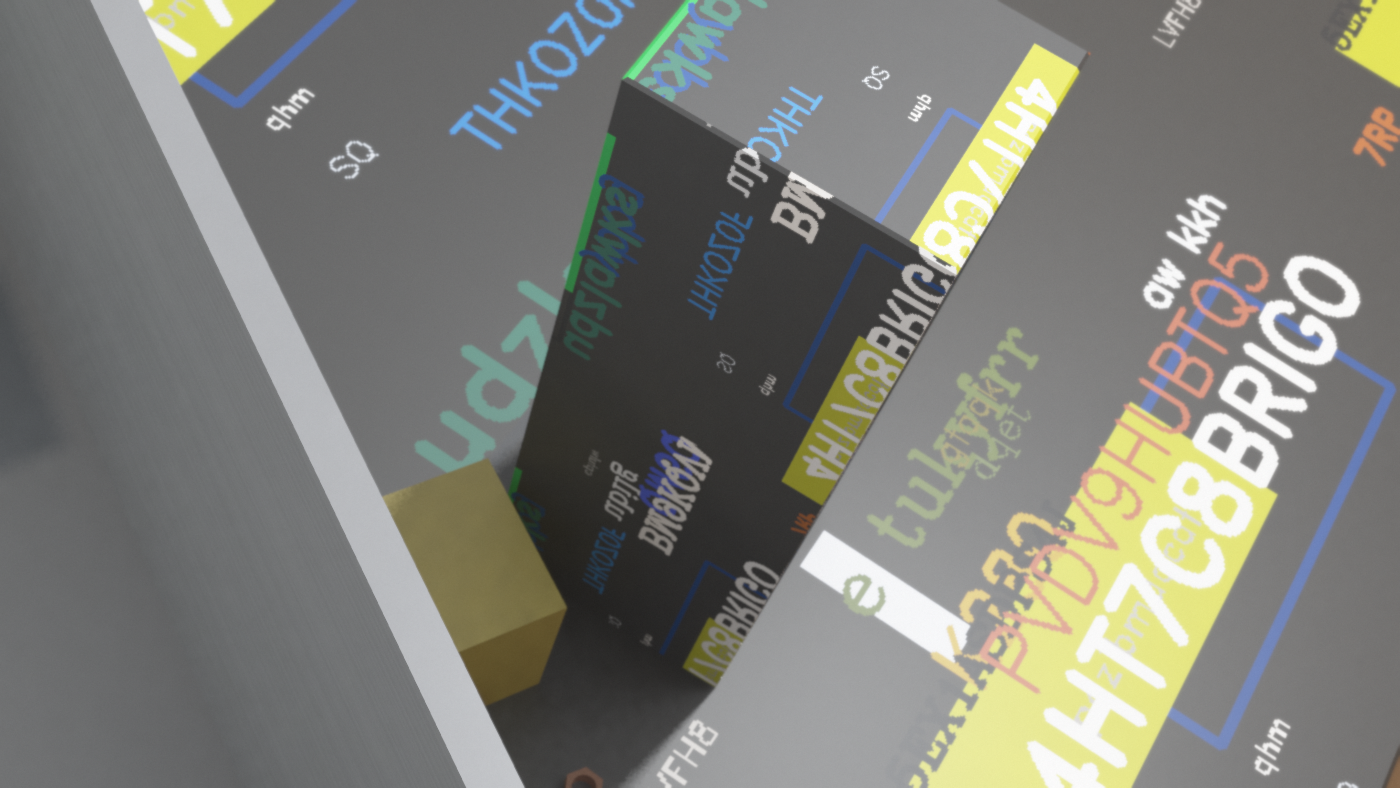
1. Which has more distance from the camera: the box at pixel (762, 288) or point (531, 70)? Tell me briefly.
Point (531, 70) is further.
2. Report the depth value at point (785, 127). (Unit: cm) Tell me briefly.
36.6 centimetres.
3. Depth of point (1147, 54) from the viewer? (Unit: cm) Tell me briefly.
Around 69.7 centimetres.
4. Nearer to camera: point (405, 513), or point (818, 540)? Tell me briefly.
I'd say point (405, 513).
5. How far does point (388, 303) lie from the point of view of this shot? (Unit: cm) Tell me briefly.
Around 57.4 centimetres.
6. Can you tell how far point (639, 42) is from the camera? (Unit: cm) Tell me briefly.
Somewhere near 64.8 centimetres.
